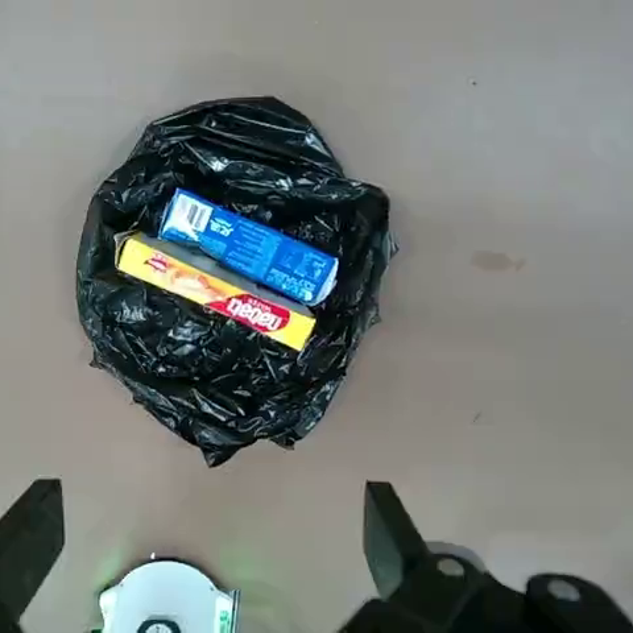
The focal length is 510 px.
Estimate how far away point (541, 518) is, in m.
0.715
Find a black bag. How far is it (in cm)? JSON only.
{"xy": [228, 388], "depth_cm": 61.3}
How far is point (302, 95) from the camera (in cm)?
52.1
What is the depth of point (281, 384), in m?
0.608
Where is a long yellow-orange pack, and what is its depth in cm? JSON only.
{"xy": [186, 273], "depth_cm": 48.5}
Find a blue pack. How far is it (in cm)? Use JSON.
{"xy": [257, 251], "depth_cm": 51.4}
